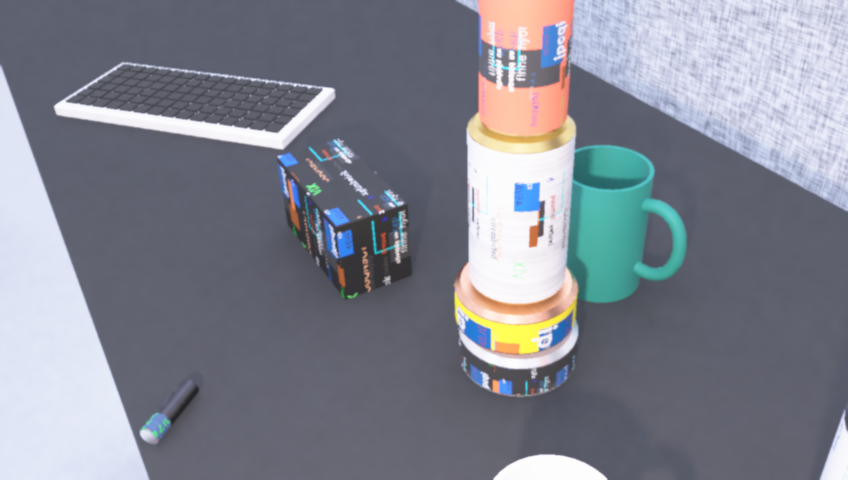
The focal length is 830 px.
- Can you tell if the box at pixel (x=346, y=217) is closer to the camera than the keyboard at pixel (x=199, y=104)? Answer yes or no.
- yes
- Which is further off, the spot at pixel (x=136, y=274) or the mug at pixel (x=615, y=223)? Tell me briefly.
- The spot at pixel (x=136, y=274) is farther.
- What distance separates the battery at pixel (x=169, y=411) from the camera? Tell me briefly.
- Maybe 56.9 cm.
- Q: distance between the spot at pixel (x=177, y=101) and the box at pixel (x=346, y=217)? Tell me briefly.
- Roughly 41.9 cm in a straight line.
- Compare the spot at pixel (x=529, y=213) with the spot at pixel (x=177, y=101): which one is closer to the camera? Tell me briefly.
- The spot at pixel (x=529, y=213) sits closer.
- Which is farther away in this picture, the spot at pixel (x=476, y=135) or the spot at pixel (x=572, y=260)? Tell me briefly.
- The spot at pixel (x=572, y=260) is more distant.
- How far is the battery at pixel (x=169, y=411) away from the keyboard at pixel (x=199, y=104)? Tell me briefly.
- That's roughly 47.9 cm.
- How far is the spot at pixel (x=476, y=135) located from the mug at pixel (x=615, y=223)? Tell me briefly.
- It's about 17.0 cm.
